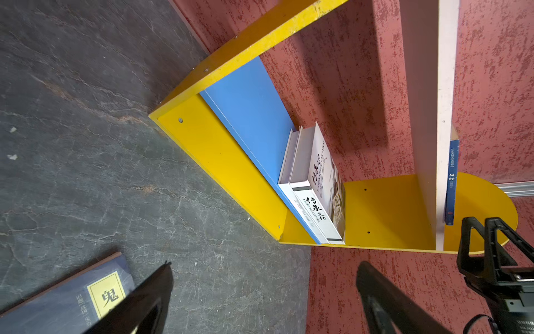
| the navy book at [71, 306] left/right of gripper | Left. |
| tool-frame planar gripper move to the yellow label at [106, 291] | Left: 8 in, then down: 6 in. |
| Aim at the navy book at [71, 306] image vertical direction | Down. |
| gripper advance to level with the white book at [316, 183] | 11 in. |
